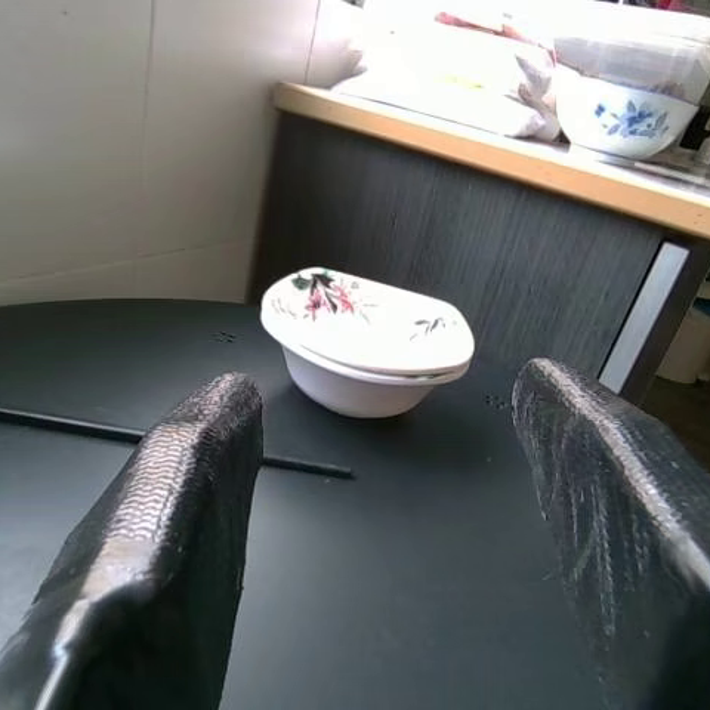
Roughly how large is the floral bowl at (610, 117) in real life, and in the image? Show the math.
Physical span ≈ 10.6 cm
Opposite edges: (557, 104), (679, 135)
Apparent span = √((679 - 557)² + (135 - 104)²) = 126 px
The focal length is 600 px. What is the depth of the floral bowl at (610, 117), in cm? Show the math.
Depth = focal length · physical span / apparent span = 600 · 10.6 / 126 = 50.5 cm
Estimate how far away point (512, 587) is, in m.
0.28
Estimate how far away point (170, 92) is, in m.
0.49
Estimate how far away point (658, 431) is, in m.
0.07
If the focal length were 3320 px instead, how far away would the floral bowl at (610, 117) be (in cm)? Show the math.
Depth = focal length · physical span / apparent span = 3320 · 10.6 / 126 = 279.3 cm
